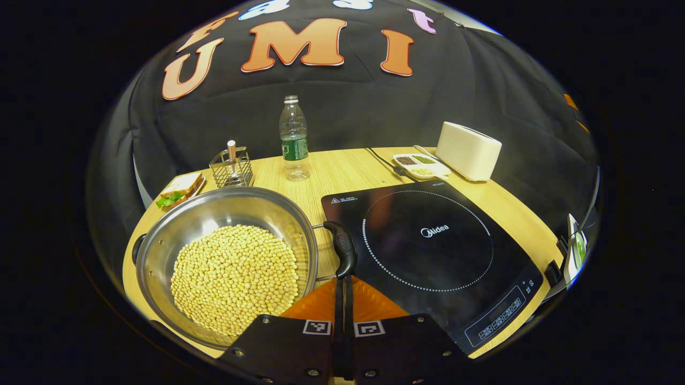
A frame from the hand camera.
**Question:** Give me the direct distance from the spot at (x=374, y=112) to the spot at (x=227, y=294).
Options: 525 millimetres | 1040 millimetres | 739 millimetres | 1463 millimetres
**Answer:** 739 millimetres

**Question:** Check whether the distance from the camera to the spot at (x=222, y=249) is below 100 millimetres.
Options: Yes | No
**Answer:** No

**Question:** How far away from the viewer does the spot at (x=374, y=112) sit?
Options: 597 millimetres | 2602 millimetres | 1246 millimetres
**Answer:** 597 millimetres

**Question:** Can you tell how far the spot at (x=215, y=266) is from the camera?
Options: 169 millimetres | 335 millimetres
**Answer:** 169 millimetres

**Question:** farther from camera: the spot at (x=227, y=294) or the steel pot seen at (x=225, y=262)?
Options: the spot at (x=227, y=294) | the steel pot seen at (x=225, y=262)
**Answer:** the steel pot seen at (x=225, y=262)

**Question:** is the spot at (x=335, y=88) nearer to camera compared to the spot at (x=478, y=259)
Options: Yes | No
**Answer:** No

